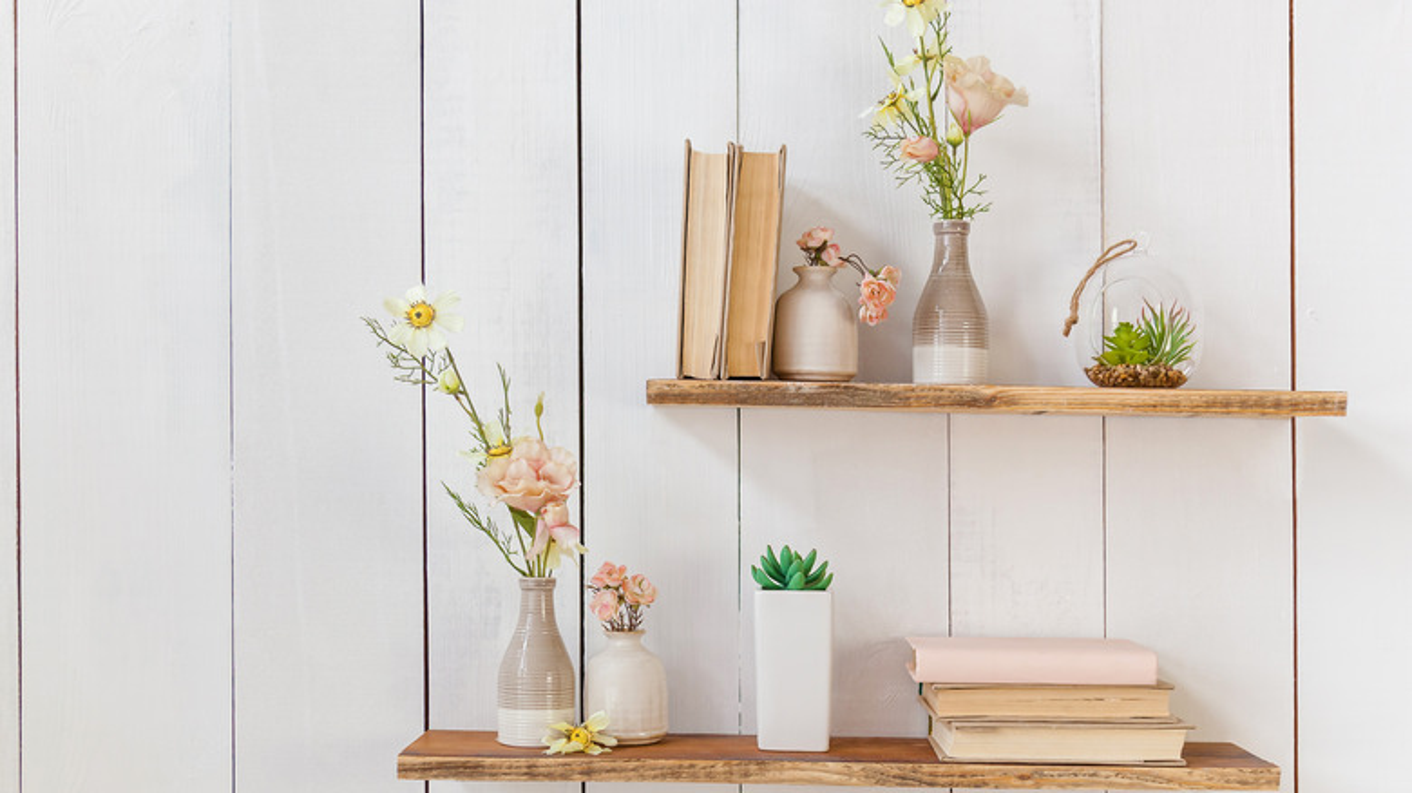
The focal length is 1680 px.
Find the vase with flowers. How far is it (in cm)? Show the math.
Location: (524, 500)
Opposite edges: (422, 286), (567, 721)
Apparent size = √((567 - 422)² + (721 - 286)²) = 459 px
Actual size ≈ 38.3 cm
Depth = focal length × actual size / apparent size = 1680 × 38.3 / 459 = 140.2 cm
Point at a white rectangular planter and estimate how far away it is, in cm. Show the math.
Location: (793, 670)
Opposite edges: (793, 592), (793, 750)
Apparent size = 750 - 592 = 158 px
Actual size ≈ 13.1 cm
Depth = focal length × actual size / apparent size = 1680 × 13.1 / 158 = 139.3 cm
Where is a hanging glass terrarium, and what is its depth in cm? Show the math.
Location: (1134, 323)
Opposite edges: (1099, 257), (1168, 386)
Apparent size = √((1168 - 1099)² + (386 - 257)²) = 146 px
Actual size ≈ 12.5 cm
Depth = focal length × actual size / apparent size = 1680 × 12.5 / 146 = 143.8 cm
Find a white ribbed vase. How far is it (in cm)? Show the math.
Location: (534, 670)
Opposite edges: (527, 745), (542, 578)
Apparent size = √((542 - 527)² + (745 - 578)²) = 168 px
Actual size ≈ 14.0 cm
Depth = focal length × actual size / apparent size = 1680 × 14.0 / 168 = 140.0 cm
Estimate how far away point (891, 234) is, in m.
1.498
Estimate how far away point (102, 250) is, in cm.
151.2
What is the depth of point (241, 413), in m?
1.502
